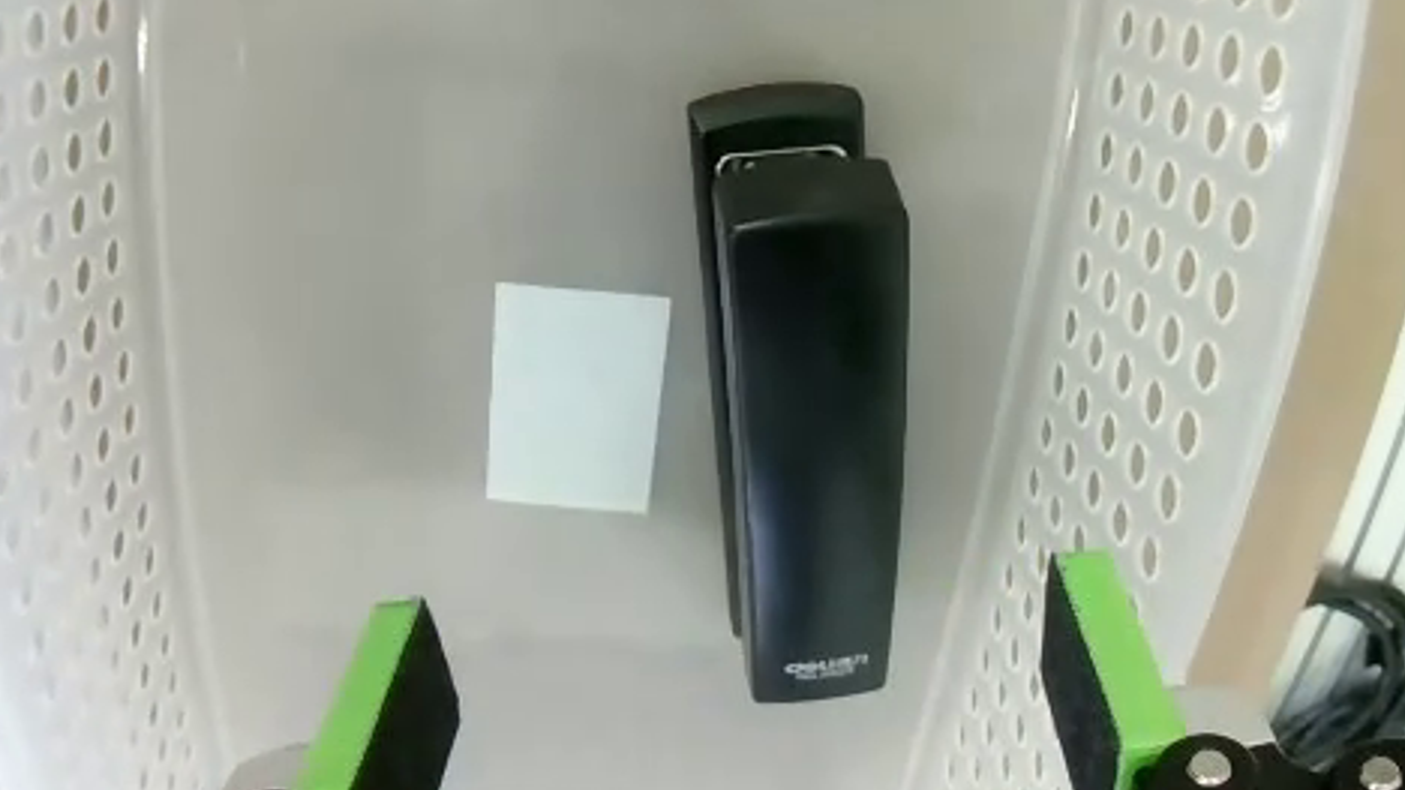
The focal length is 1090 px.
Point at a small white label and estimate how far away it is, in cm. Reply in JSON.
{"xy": [577, 355], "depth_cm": 22.2}
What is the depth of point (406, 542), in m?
0.238
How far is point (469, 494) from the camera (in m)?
0.233
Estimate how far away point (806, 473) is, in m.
0.181
